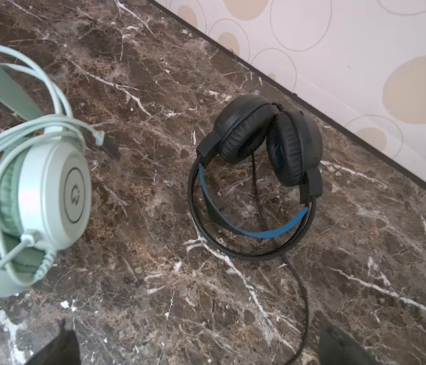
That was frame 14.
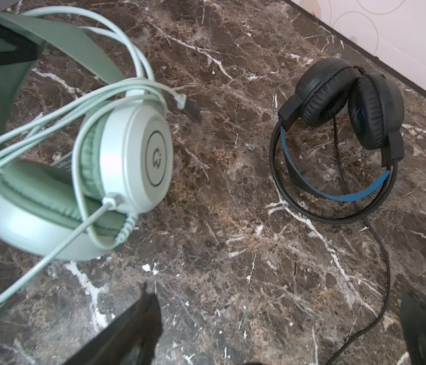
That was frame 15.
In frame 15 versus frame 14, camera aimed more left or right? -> left
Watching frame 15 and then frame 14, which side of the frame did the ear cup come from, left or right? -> right
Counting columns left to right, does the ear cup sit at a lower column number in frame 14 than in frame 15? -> yes
